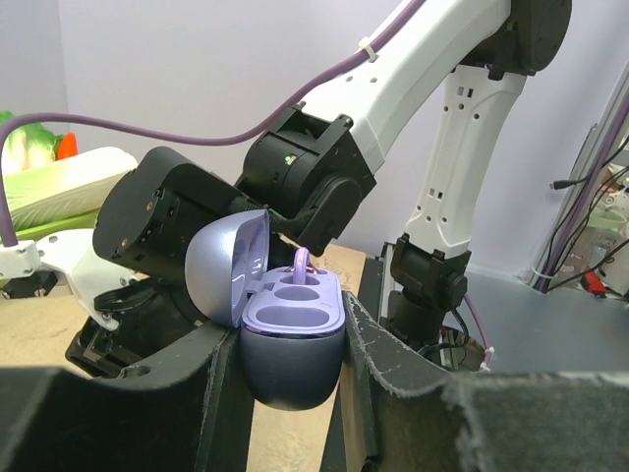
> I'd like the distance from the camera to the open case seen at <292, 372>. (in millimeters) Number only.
98
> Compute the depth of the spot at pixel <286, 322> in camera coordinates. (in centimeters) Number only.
11
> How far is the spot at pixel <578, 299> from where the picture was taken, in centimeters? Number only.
72
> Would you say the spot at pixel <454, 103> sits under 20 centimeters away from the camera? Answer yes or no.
no
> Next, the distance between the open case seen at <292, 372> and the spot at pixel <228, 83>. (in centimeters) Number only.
73
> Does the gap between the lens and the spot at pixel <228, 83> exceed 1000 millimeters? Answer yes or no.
no
